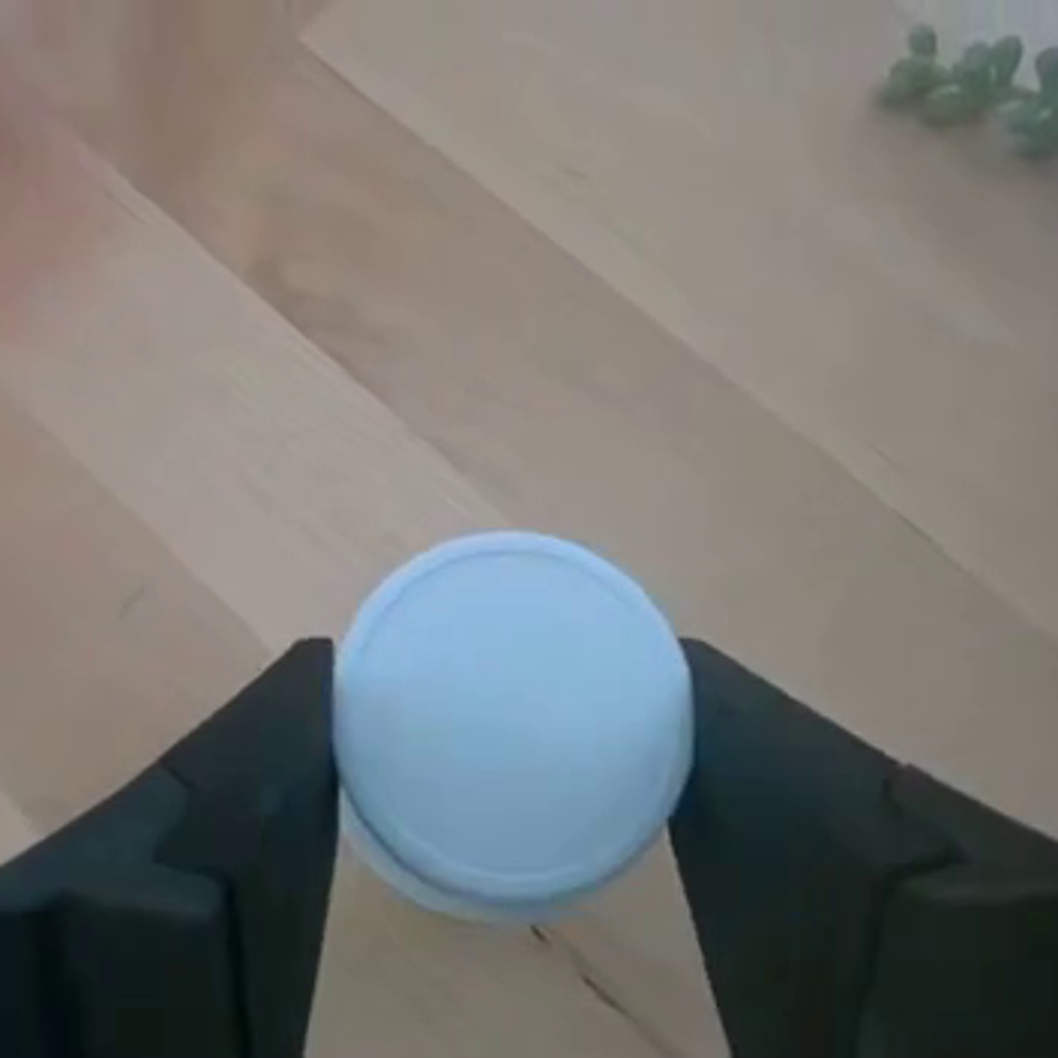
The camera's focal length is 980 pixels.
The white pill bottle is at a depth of 8.7 cm.
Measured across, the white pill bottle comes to 3.3 cm.
